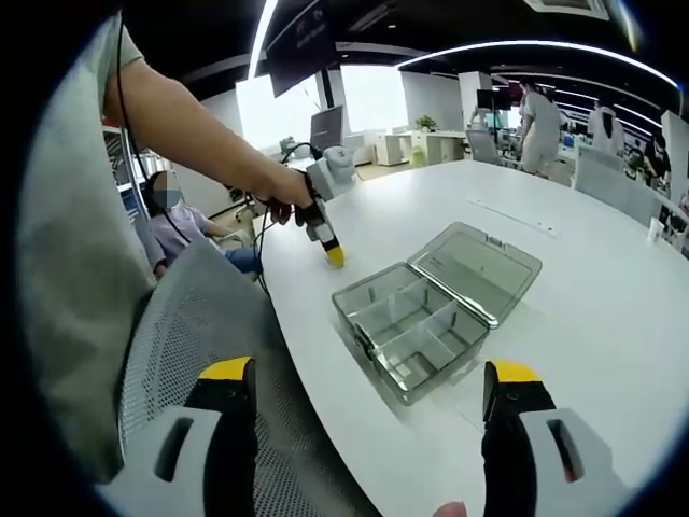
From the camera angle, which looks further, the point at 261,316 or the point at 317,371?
the point at 261,316

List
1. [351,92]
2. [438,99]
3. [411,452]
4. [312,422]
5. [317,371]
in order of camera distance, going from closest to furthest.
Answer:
1. [411,452]
2. [312,422]
3. [317,371]
4. [351,92]
5. [438,99]

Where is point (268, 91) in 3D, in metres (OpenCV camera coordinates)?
(-1.785, -3.261, 3.152)

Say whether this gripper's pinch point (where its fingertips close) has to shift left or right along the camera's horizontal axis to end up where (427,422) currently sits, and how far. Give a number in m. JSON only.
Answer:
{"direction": "right", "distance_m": 0.054}

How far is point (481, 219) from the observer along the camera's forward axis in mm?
509

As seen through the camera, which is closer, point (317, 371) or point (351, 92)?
point (317, 371)

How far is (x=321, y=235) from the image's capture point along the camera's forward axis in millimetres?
360

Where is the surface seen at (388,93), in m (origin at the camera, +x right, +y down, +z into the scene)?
(0.591, -3.805, 4.075)

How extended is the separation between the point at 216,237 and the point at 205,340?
4.432 feet

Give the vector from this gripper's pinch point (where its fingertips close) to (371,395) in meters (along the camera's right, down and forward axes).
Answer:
(-0.001, 0.089, 0.085)

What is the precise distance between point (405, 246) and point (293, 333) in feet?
0.90

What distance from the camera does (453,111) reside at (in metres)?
4.73

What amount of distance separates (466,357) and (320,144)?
1088mm

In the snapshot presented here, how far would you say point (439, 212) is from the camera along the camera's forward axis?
1.865 ft

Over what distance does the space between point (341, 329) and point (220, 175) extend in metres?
0.28

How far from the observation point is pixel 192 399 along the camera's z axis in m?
0.06

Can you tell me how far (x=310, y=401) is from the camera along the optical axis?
21.3cm

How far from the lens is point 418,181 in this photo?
84.6cm

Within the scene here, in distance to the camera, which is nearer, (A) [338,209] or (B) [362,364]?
(B) [362,364]

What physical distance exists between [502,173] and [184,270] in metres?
1.19

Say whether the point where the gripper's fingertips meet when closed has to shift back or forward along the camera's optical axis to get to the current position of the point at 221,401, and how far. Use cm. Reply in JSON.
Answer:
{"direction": "back", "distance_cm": 6.5}

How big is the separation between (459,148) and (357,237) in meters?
4.25

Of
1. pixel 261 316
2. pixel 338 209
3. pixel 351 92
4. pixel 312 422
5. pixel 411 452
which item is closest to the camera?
pixel 411 452

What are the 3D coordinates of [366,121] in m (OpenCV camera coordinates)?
(0.101, -3.063, 4.277)

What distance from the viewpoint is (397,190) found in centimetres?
78.1

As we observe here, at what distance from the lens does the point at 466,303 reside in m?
0.24

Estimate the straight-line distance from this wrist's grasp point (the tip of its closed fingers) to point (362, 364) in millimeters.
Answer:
139
